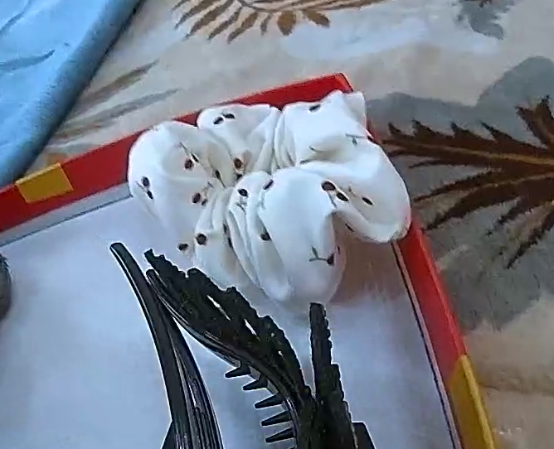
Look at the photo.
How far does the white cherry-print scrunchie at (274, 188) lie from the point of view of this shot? Approximately 14 cm.
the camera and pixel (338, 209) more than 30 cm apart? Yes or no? No.
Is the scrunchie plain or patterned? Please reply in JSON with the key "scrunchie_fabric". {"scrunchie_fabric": "patterned"}
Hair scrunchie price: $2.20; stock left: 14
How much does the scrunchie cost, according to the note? $2.20
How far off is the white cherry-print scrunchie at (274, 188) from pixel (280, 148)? Looks like 2 cm.
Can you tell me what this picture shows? A fabric scrunchie and some black plastic pieces with teeth, like a hair claw clip, lie in a shallow box on a leafy-patterned cloth.
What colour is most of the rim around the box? Mostly red
